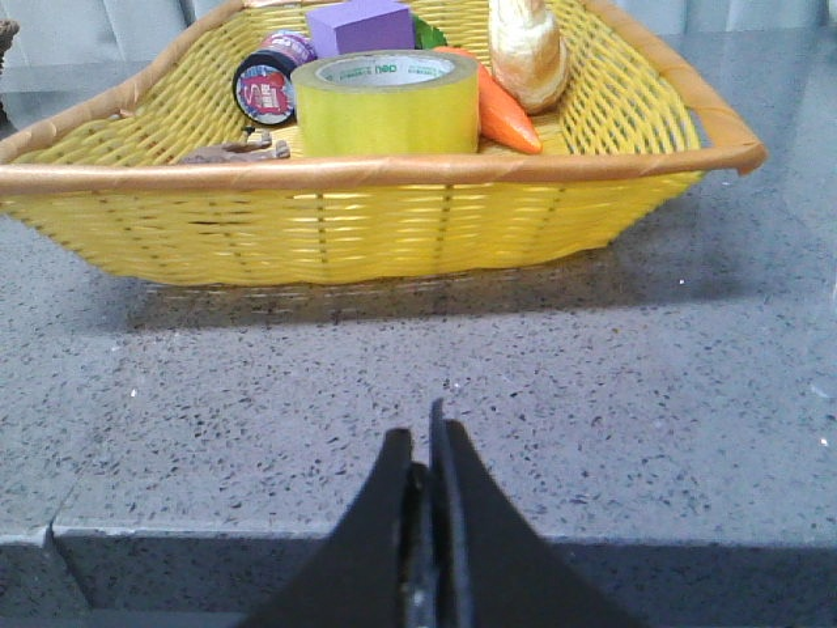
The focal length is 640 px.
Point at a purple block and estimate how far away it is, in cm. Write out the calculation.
Position in the image: (358, 26)
Endpoints: (310, 32), (413, 21)
Span in pixels = √((413 − 310)² + (32 − 21)²) = 104 px
Actual span ≈ 7.6 cm
Distance = focal length × actual span / span in pixels = 640 × 7.6 / 104 = 46.8 cm
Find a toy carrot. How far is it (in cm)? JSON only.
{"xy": [505, 111], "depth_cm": 39.4}
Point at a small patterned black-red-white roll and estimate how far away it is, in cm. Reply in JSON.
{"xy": [267, 84], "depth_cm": 44.0}
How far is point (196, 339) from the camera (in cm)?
26.0
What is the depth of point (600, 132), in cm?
34.7
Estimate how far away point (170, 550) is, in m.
0.184
